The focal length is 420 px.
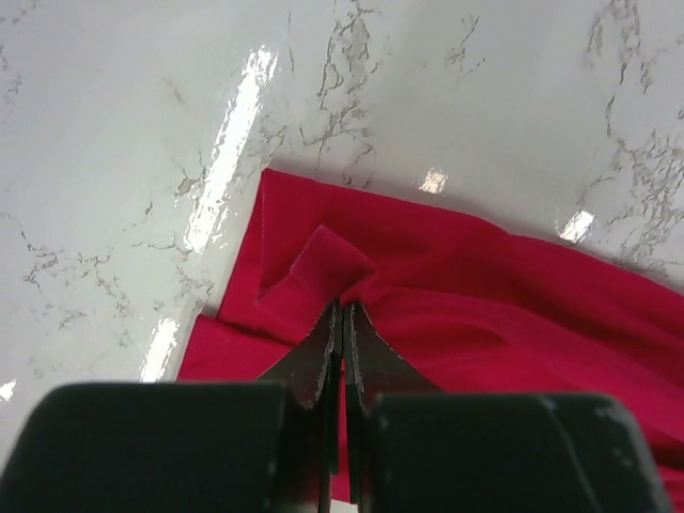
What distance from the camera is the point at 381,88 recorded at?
173 millimetres

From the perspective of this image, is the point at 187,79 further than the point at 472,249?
No

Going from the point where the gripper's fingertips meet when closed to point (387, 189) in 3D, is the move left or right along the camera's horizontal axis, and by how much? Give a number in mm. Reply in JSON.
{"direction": "right", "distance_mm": 20}

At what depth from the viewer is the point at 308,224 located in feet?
0.613

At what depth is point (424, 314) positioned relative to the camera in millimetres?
205

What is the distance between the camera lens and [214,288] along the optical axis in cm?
21.5

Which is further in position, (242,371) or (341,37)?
(242,371)

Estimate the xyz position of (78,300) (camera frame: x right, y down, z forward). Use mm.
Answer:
(-141, 22, 217)

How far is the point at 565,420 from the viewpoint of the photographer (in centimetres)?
3.2

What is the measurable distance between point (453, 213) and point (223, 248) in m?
0.112

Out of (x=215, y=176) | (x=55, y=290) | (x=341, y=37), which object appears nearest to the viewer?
(x=341, y=37)

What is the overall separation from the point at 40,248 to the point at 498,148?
0.732 ft

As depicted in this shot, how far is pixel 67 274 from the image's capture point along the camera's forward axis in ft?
0.687

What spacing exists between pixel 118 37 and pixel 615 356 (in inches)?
10.79

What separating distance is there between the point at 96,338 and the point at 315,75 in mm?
182

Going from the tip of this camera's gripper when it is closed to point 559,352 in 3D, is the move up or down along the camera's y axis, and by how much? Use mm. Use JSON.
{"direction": "down", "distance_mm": 30}

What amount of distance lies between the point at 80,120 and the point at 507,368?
24.0 centimetres

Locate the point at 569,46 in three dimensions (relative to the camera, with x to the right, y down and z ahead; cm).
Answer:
(9.0, -8.6, 16.8)

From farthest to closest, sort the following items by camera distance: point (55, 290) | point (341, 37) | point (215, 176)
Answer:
point (55, 290)
point (215, 176)
point (341, 37)

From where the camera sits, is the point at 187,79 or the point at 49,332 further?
the point at 49,332

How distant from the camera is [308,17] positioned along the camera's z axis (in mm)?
161

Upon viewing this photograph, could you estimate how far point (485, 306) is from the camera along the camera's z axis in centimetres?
20.7

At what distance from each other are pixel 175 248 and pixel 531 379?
0.664ft

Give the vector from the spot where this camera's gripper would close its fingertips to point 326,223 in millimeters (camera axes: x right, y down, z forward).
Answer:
(-8, -34, 38)

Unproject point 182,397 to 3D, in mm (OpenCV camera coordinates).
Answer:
(-13, 11, 34)

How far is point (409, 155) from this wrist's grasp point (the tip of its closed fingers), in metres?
0.080

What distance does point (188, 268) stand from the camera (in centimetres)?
20.9
